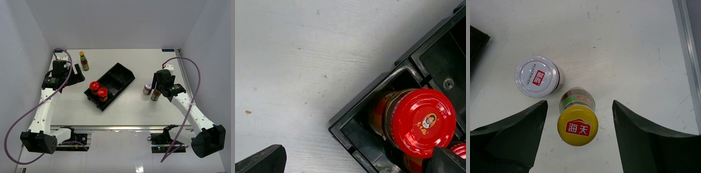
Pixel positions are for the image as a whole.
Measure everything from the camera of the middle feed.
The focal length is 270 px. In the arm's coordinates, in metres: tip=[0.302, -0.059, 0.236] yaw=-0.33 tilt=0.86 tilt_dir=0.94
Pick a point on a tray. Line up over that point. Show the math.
Tray: at (358, 158)
Spot straight below the gripper: (309, 122)
Offset right in the image ≈ 0.043 m
Offset up in the image ≈ -0.035 m
Image right, in the arm's axes = (cos(yaw), sin(yaw)) = (cos(-0.33), sin(-0.33)) = (0.946, -0.324)
Image up, in the arm's axes = (-sin(yaw), cos(yaw)) = (0.324, 0.946)
Move = offset right × image right + offset up × image up = 0.043 × (0.946, -0.324) + (-0.035) × (0.324, 0.946) = (0.029, -0.047) m
Target = tip + move = (0.302, -0.059) + (0.029, -0.047) = (0.331, -0.106) m
Distance to move = √(0.029² + (-0.047)²) = 0.055 m
Lined up before the move (within 0.02 m)? 0.055 ≥ 0.02, so no
